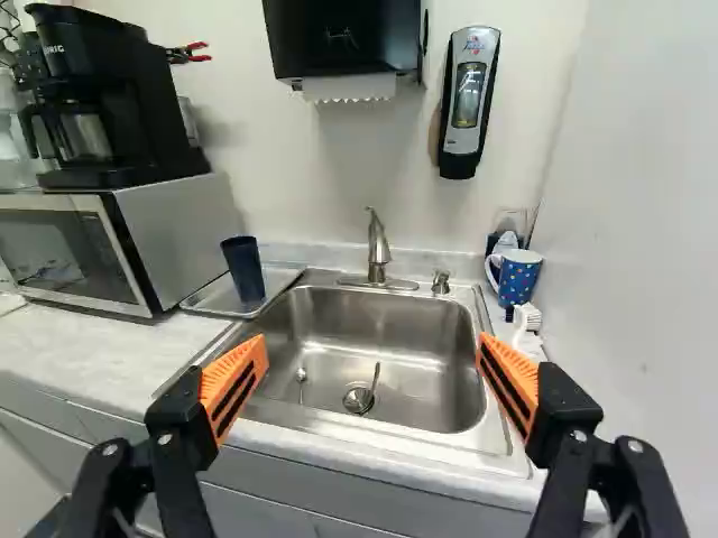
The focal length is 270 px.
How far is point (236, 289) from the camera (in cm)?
80.0
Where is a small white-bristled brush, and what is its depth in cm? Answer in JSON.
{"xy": [528, 317], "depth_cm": 59.8}
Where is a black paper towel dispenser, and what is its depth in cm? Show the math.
Pixel: (342, 39)
Opposite edges: (268, 40), (417, 40)
Apparent size = 417 - 268 = 149 px
Real size ≈ 27.8 cm
Depth = focal length × real size / apparent size = 270 × 27.8 / 149 = 50.4 cm
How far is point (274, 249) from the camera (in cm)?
95.8
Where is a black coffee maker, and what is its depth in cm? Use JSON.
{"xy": [111, 100], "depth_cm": 57.2}
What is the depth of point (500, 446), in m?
0.394
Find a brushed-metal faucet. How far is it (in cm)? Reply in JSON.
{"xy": [379, 247], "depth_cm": 58.8}
